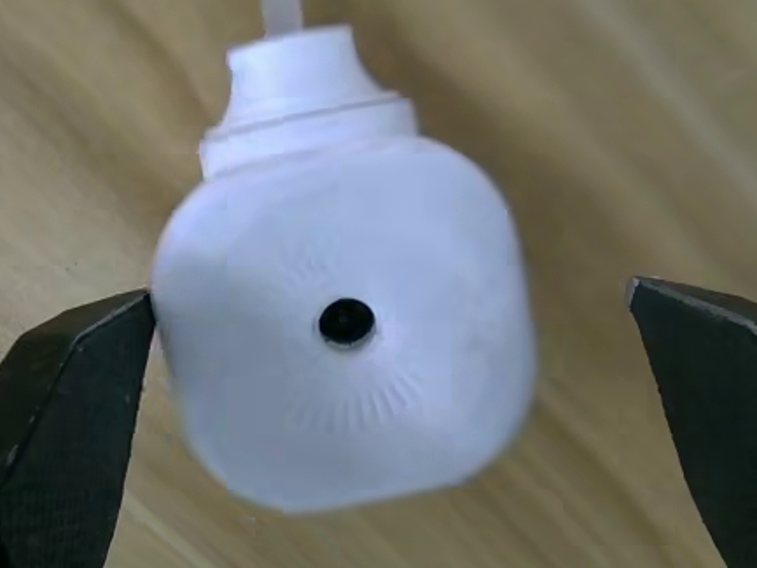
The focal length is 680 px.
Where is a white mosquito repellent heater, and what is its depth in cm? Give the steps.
Location: (341, 325)
Edge pixels: (157, 252), (489, 183)
Size in the image = sqrt((489 - 157)**2 + (252 - 183)**2) = 339 px
Physical size ~ 4.8 cm
Distance = focal length * physical size / size in the image = 680 * 4.8 / 339 = 9.6 cm
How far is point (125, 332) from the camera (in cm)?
8.8
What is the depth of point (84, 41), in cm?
12.7
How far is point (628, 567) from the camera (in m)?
0.155
